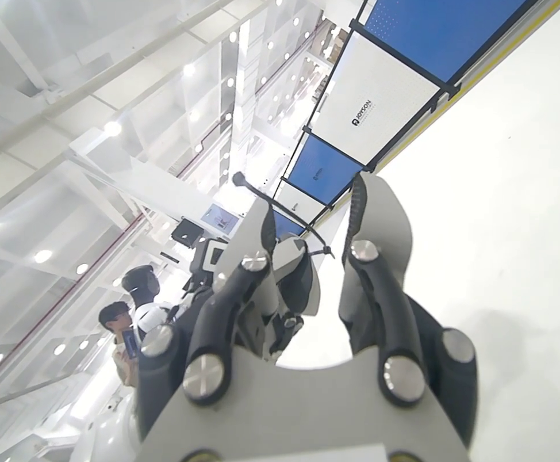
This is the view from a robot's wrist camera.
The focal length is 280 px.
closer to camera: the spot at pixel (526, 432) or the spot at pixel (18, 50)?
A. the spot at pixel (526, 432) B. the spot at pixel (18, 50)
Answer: A
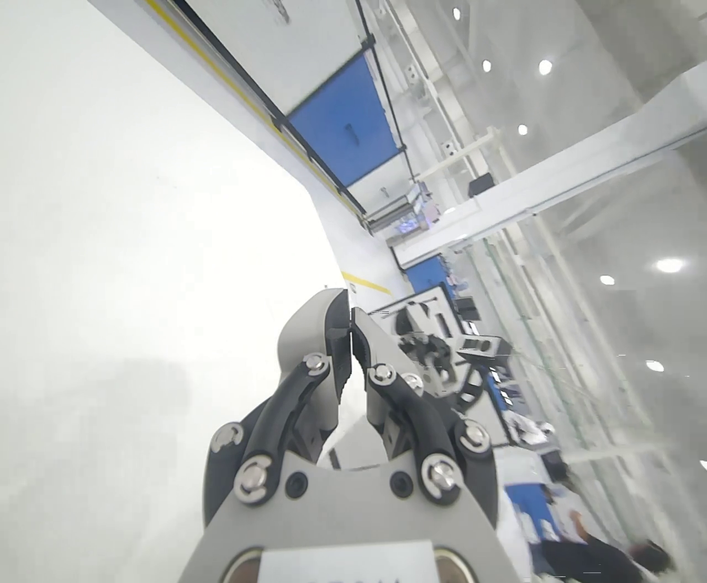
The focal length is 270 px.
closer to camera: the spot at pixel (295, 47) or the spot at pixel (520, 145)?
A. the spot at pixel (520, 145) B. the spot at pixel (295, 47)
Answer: B
